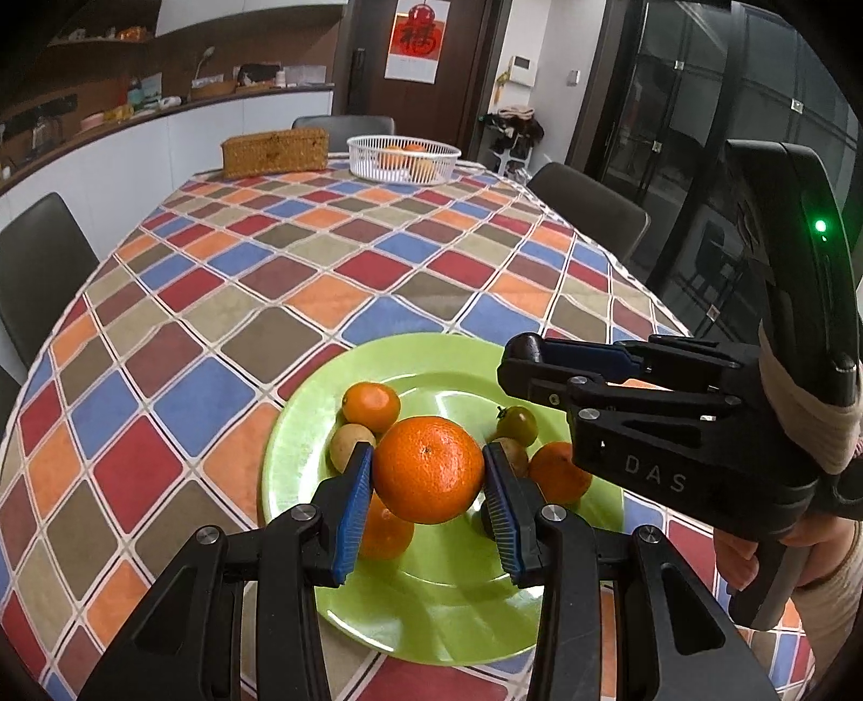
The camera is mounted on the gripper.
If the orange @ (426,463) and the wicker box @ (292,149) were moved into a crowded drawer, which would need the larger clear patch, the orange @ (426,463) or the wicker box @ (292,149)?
the wicker box
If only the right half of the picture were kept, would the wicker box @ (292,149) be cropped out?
yes
